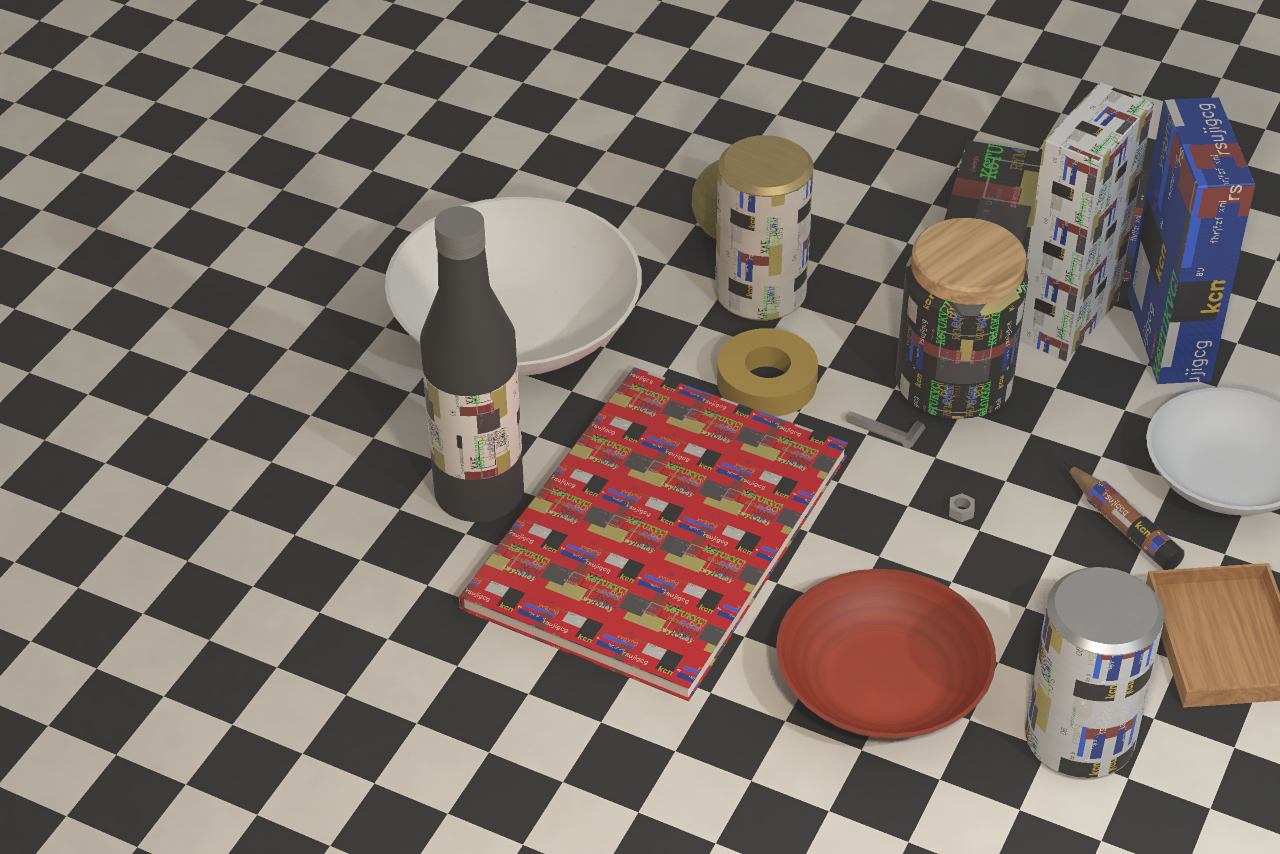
Question: Along the viewing direction, how far away is the can at column 763, row 227?
Answer: I'd estimate 164 cm.

Question: I'm wondering how far the can at column 763, row 227 is from the surface at column 862, row 674.
Answer: Somewhere around 34 cm.

Question: What is the distance between the camera and the bottle at column 470, row 379?
Answer: Its depth is about 148 cm.

Question: Depth reading at the marker at column 1128, row 520?
Answer: Estimated at 155 cm.

